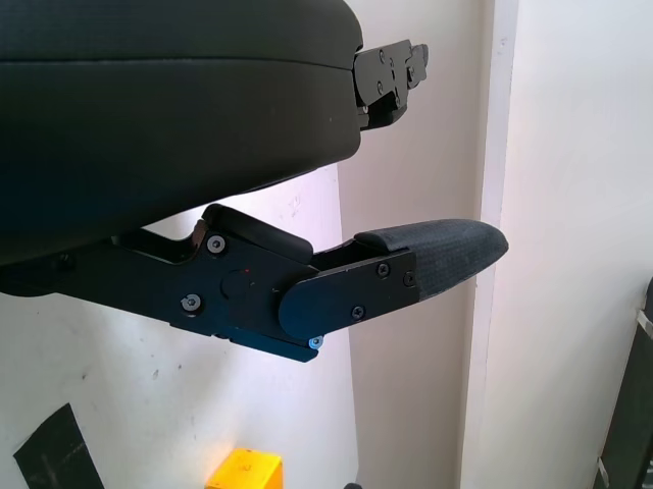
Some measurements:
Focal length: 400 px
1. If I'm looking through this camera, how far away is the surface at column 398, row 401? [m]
0.750 metres
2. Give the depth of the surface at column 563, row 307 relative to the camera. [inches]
23.7 inches
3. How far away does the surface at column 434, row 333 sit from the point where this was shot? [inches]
26.7 inches
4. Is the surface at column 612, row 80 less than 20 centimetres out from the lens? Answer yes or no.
no
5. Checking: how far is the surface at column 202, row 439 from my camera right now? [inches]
11.1 inches
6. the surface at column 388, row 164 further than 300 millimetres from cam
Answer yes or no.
yes
